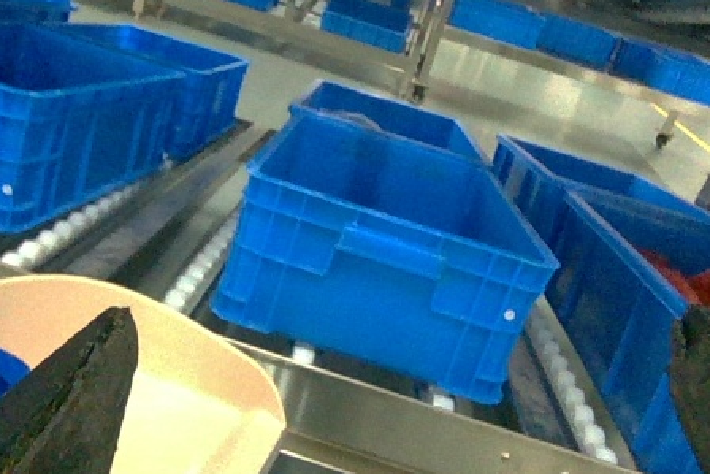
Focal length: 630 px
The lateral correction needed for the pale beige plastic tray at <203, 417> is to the left.
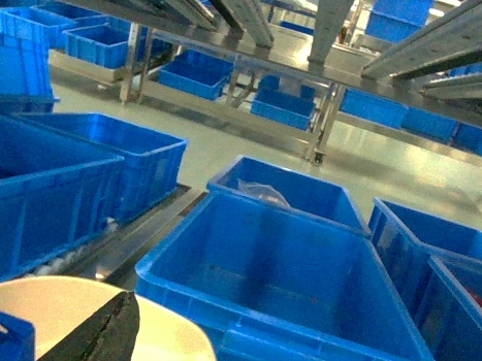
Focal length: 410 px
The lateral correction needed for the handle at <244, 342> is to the left.
